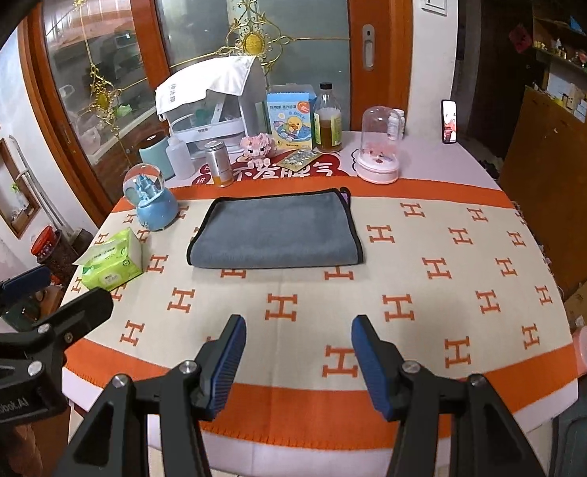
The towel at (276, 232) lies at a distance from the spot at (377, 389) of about 37.0 centimeters.
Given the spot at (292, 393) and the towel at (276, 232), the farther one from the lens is the towel at (276, 232).
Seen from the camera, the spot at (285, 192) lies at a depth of 53.0 centimeters.
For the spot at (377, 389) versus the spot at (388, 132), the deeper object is the spot at (388, 132).
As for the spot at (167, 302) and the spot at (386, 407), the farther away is the spot at (167, 302).
